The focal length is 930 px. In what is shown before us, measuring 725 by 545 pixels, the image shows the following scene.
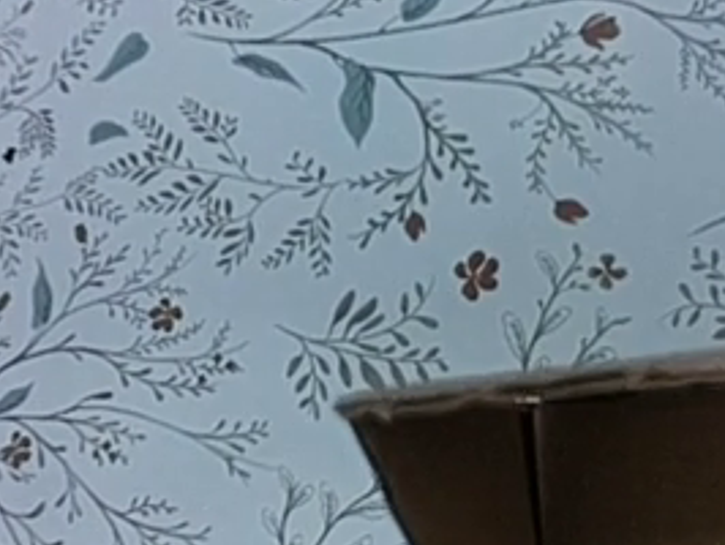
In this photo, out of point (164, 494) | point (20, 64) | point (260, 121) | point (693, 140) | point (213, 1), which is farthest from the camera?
point (20, 64)

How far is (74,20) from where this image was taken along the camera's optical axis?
0.445 m

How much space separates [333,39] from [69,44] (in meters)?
0.149

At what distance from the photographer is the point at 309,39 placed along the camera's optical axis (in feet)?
1.261

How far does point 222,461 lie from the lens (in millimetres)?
338

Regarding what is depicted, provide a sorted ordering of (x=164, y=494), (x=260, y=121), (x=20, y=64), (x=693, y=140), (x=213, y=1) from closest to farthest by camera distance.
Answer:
(x=693, y=140) < (x=164, y=494) < (x=260, y=121) < (x=213, y=1) < (x=20, y=64)

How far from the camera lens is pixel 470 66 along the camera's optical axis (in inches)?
13.81

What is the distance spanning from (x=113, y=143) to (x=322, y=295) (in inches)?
5.30

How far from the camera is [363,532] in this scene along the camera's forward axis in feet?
1.016

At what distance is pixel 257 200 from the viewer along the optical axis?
36.7cm

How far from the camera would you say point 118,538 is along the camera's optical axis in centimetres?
34.5

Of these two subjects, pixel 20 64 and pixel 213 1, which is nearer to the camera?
pixel 213 1

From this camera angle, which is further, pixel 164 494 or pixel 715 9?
pixel 164 494

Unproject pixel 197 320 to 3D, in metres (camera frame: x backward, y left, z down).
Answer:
(-0.360, 0.065, 0.019)

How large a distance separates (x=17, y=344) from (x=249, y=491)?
0.136 meters

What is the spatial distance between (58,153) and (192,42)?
0.267 ft

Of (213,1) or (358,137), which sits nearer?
(358,137)

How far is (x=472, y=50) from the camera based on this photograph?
353 millimetres

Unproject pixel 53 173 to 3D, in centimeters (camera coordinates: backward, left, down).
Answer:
(-41.6, 14.4, -4.4)

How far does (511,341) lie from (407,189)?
2.83 inches

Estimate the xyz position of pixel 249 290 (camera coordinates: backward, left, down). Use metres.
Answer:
(-0.356, 0.043, 0.007)

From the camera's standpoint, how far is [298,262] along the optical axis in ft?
1.154
